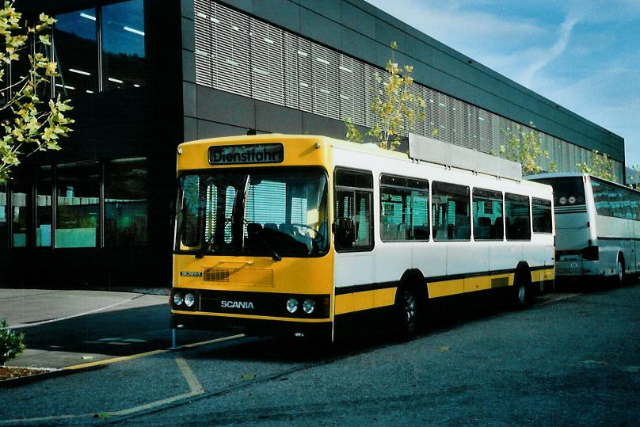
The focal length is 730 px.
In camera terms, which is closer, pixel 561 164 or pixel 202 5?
pixel 202 5

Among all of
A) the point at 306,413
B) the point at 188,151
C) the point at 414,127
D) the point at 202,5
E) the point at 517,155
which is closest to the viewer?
the point at 306,413

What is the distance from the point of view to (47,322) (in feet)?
47.3

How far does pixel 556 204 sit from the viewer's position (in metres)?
21.3

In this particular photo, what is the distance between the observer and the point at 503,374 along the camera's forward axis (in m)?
8.08

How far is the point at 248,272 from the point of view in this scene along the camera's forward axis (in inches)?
364

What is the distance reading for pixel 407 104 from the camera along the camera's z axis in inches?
1216

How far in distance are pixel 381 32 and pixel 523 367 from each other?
23196 millimetres

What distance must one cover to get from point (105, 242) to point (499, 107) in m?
28.2

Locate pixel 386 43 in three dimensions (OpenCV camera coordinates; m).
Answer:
(2.77, -7.02, 30.19)

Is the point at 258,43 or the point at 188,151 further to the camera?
the point at 258,43

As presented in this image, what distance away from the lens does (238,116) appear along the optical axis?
850 inches

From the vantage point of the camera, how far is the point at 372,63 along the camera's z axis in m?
29.2

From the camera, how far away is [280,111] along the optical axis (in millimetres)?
23477

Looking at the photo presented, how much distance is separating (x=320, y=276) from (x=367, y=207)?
156 cm

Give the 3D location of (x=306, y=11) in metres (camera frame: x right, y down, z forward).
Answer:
(-0.48, -6.94, 25.05)

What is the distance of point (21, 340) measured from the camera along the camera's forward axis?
8997 millimetres

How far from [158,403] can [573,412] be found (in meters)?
3.78

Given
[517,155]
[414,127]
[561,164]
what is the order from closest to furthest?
[414,127], [517,155], [561,164]

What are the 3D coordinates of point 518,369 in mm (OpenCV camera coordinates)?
(2279, 1792, 8379)

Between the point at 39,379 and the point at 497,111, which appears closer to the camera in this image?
the point at 39,379

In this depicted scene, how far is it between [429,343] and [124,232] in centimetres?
1285

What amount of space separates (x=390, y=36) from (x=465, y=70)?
9279 mm
